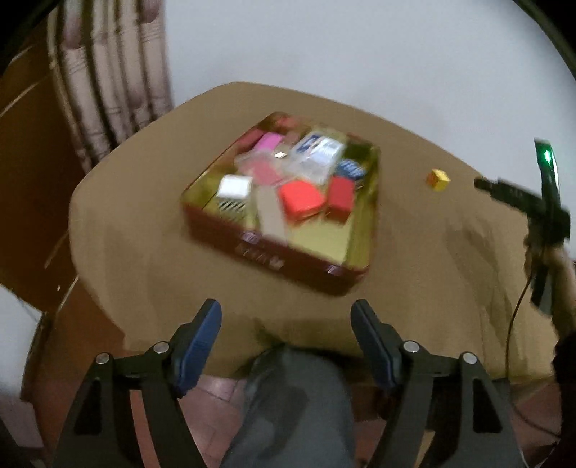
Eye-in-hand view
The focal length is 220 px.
For my lab report, what is the width of the white cube at x=234, y=187? (Unit: cm)
3.4cm
Estimate the true distance between the silver ribbed case at x=270, y=215 and the red square box at x=300, y=199. (Unit: cm)
4.7cm
Can you tell how far the gold-lined red tin at x=273, y=257 is from the camera? (Unit: cm)
18.9cm
At what distance from the camera does the red square box at x=300, y=199 appear? (Unit: cm)
24.4cm
